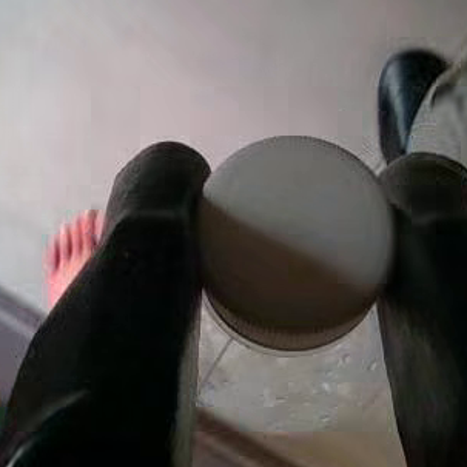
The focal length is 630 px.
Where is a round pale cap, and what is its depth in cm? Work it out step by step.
Position in the image: (296, 238)
Opposite edges: (297, 136), (297, 350)
Apparent size = 350 - 136 = 214 px
Physical size: about 2.9 cm
Depth = focal length * physical size / apparent size = 630 * 2.9 / 214 = 8.5 cm
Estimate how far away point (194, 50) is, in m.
0.616
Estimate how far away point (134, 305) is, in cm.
6.3
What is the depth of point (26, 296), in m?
0.719
